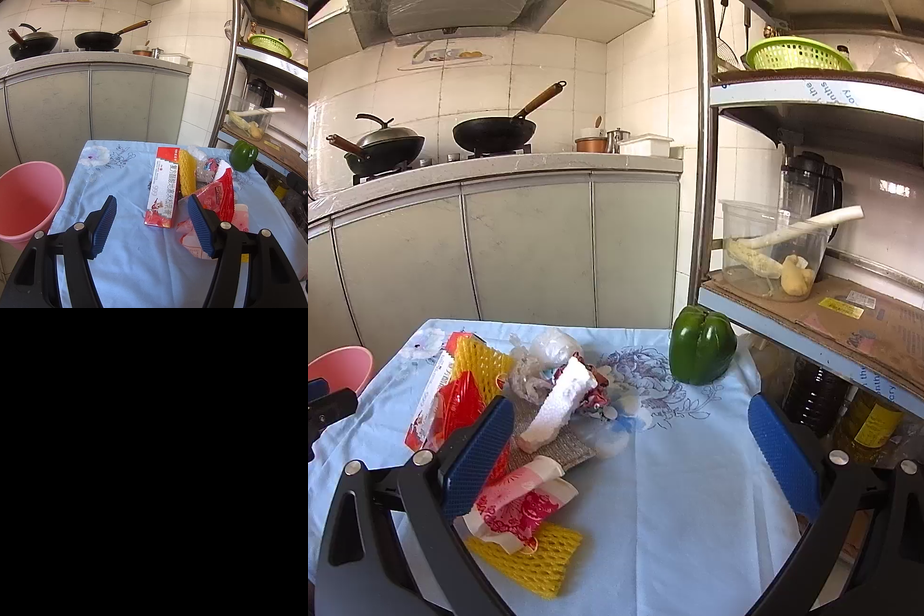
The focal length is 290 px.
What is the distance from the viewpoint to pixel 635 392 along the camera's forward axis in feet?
1.05

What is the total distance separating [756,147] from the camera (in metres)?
0.72

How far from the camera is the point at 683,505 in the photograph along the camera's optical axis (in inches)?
7.52

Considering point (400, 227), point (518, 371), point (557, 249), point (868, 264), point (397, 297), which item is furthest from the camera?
point (557, 249)

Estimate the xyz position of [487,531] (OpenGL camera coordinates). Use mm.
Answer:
(-86, -143, -133)

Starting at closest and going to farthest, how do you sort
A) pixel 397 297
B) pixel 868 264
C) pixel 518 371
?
pixel 518 371 < pixel 868 264 < pixel 397 297

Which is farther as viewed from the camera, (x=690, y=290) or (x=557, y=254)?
(x=557, y=254)

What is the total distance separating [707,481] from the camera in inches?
8.23

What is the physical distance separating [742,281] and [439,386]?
0.51 meters

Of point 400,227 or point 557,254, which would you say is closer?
point 400,227

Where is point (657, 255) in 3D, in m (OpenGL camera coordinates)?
(0.159, 0.200, -1.095)

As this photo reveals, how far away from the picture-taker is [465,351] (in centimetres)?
24.6

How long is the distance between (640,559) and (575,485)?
0.280 ft

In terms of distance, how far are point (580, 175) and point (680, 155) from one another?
415 mm

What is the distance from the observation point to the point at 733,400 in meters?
0.29

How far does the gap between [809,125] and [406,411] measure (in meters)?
0.91

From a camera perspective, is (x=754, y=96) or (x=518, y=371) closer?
(x=518, y=371)

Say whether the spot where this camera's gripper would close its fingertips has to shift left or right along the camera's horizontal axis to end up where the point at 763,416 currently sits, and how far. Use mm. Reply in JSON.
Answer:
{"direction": "right", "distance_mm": 47}

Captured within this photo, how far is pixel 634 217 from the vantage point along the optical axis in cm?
97.6

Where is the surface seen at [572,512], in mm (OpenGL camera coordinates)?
(-37, -160, -188)

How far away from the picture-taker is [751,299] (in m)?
0.46

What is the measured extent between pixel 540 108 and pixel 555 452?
4.683 ft

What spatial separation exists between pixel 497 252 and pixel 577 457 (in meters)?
0.68

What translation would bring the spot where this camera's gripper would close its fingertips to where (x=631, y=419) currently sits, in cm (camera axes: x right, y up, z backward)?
(0.7, -7.6, -15.7)

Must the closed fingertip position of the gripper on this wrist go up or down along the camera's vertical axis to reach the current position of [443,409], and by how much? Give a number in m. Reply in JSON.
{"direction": "down", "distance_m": 0.030}

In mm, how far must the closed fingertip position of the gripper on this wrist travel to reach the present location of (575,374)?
141

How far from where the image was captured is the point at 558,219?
830 mm
